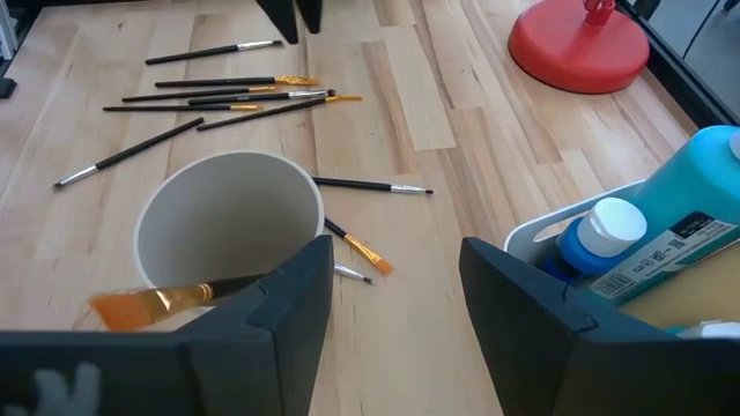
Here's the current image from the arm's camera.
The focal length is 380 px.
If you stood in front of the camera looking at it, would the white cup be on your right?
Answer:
yes
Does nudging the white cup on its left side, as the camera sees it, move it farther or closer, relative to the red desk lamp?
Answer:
closer
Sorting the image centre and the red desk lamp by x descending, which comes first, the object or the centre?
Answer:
the object
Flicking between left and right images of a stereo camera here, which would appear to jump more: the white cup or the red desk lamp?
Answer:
the white cup
